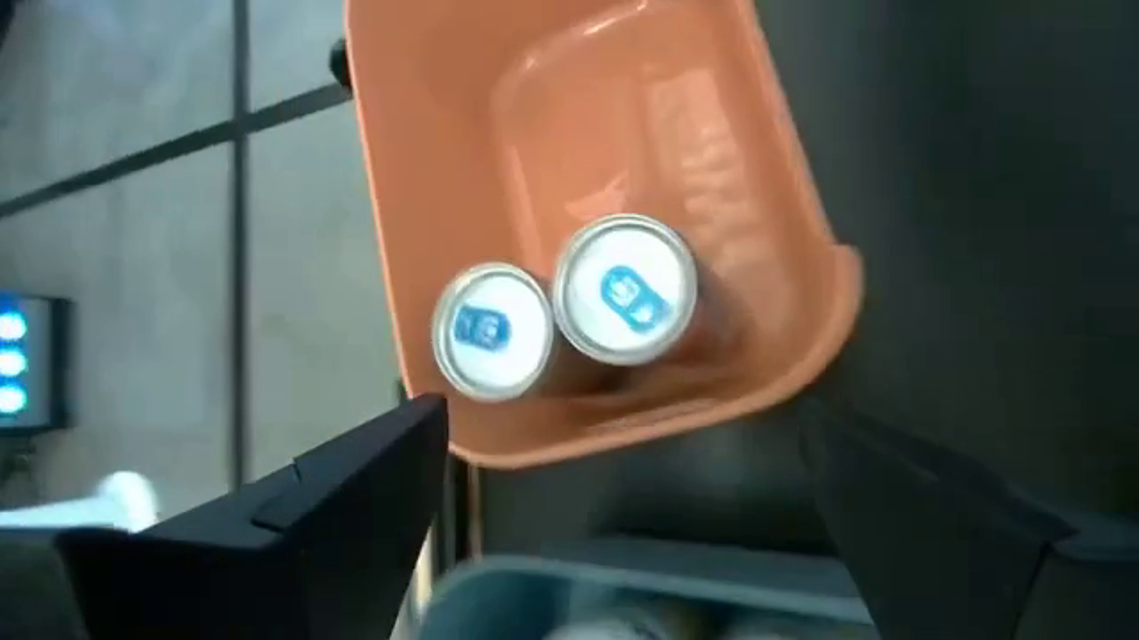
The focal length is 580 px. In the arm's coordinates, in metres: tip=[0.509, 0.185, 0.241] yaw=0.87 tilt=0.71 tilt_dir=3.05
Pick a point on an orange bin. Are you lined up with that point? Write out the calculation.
Orange bin: pixel (563, 112)
Going straight down, the gripper lands at: (783, 441)
Error right in the image ≈ -0.113 m
Error up in the image ≈ 0.207 m
Image right, in the arm's axes = (cos(yaw), sin(yaw)) = (cos(0.87), sin(0.87)) = (0.645, 0.764)
Image up, in the arm's axes = (-sin(yaw), cos(yaw)) = (-0.764, 0.645)
Move = error right × image right + error up × image up = -0.113 × (0.645, 0.764) + 0.207 × (-0.764, 0.645) = (-0.231, 0.047) m
New position = tip + move = (0.509, 0.185) + (-0.231, 0.047) = (0.278, 0.232) m
Length of the move = √((-0.231)² + 0.047²) = 0.236 m
Lined up (within 0.02 m)? 0.236 ≥ 0.02, so no
